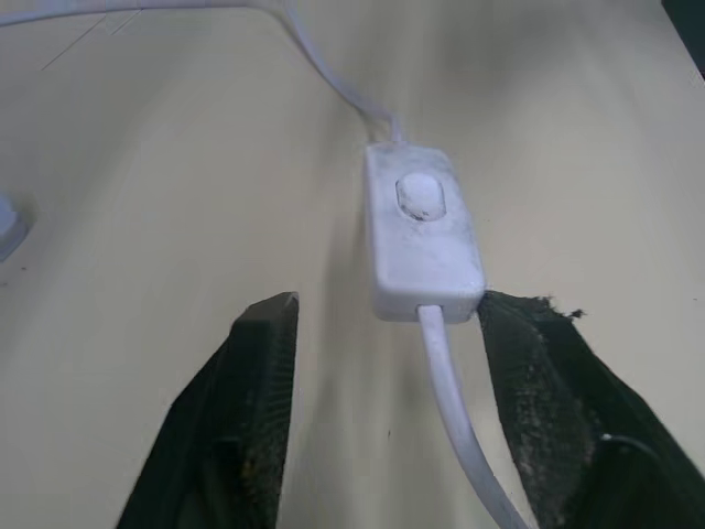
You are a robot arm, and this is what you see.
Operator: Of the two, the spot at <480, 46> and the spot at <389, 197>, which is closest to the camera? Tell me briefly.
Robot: The spot at <389, 197>, it seems.
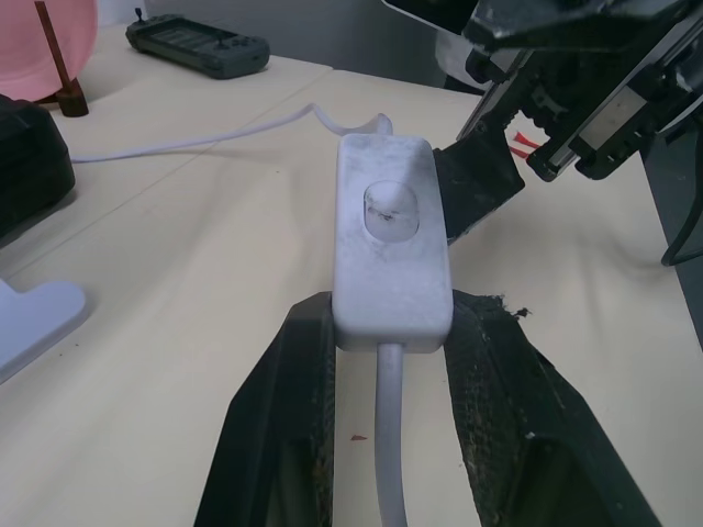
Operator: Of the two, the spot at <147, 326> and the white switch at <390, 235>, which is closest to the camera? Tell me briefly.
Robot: The white switch at <390, 235>, it seems.
